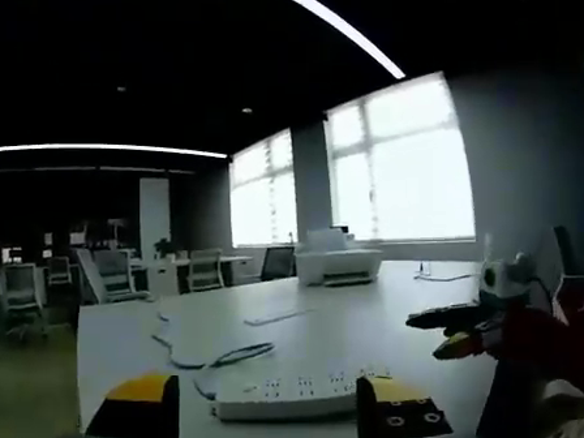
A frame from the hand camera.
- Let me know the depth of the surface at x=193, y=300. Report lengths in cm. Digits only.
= 101.1
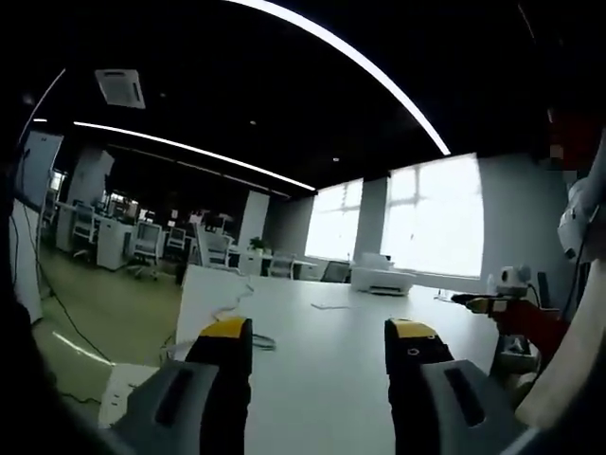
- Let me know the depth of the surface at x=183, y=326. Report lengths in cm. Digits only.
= 27.4
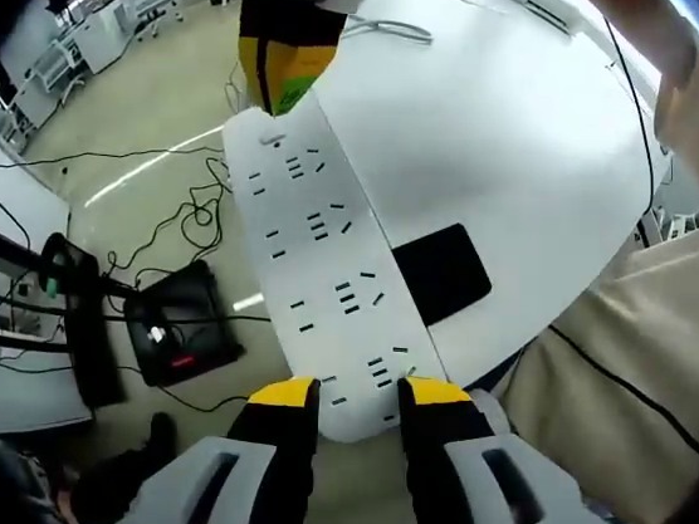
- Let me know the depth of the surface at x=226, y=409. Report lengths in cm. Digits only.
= 76.0
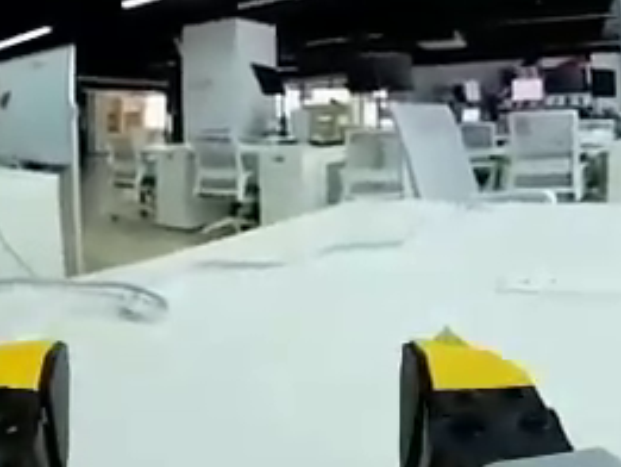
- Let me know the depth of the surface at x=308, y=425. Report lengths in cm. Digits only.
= 29.7
